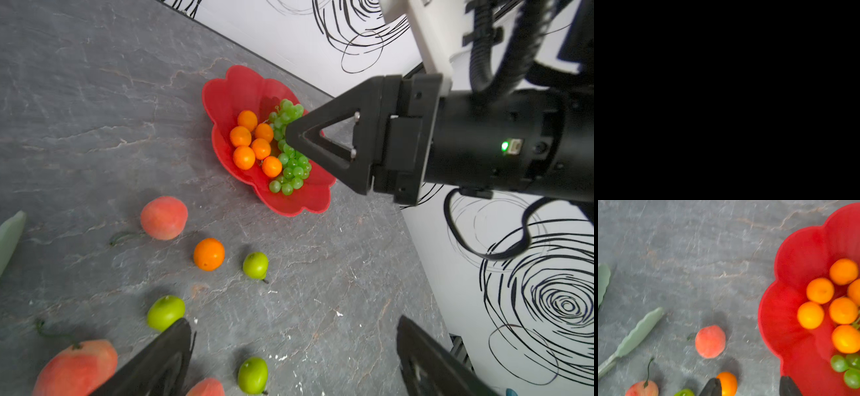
measured depth of the red flower-shaped fruit bowl seen at (854,228): 22 cm
the red flower-shaped fruit bowl seen at (854,228) lateral side: right
TCP vertical move in camera frame for the red flower-shaped fruit bowl seen at (854,228): up
